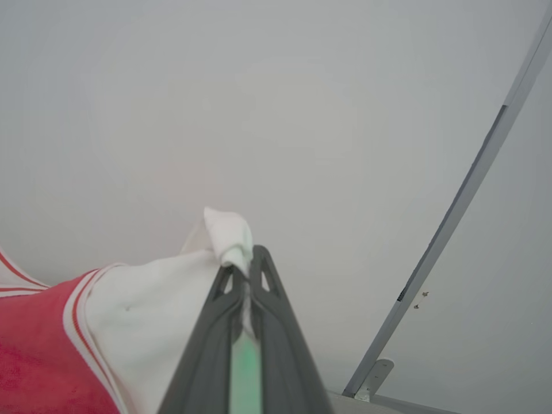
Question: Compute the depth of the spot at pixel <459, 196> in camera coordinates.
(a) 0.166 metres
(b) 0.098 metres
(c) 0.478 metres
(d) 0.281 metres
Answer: c

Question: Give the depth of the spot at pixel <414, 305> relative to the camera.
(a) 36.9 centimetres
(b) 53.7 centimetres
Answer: b

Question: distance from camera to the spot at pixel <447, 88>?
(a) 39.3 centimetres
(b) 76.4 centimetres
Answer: a

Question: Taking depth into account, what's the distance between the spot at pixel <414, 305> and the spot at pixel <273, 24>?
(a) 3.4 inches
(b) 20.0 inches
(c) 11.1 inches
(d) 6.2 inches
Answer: b

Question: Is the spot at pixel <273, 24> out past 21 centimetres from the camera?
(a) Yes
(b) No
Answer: a

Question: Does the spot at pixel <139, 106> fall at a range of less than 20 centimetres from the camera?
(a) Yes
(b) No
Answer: b

